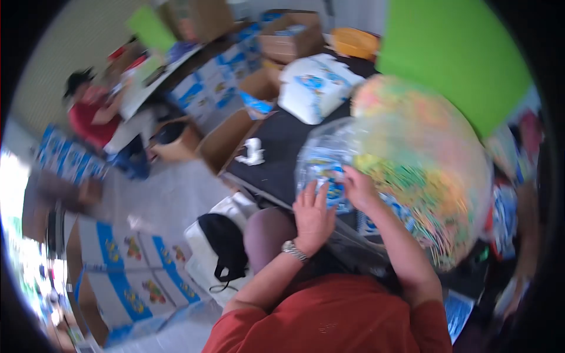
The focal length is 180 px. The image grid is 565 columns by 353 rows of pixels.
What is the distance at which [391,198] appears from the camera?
16.28 inches

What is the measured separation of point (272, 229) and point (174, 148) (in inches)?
44.46

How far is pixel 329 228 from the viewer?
1.153 ft

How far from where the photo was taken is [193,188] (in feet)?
4.131

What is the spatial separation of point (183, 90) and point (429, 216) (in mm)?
1678

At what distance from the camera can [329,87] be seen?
534 millimetres

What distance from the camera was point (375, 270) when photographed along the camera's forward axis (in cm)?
41.2

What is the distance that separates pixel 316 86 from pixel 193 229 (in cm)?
72.6

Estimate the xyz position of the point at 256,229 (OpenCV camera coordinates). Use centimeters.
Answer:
(-4.6, 11.2, 41.6)

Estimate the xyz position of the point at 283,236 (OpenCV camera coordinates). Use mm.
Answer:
(20, 130, 423)

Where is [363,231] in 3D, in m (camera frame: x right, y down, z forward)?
(0.222, 0.124, 0.405)

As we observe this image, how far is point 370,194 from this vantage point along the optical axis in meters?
0.324

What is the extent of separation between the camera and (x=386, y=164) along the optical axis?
0.441m

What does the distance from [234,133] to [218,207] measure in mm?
474

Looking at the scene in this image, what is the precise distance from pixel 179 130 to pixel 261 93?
0.616 m

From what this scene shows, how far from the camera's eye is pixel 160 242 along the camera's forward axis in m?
0.798

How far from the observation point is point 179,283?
2.233 feet

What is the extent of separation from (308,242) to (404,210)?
295 millimetres
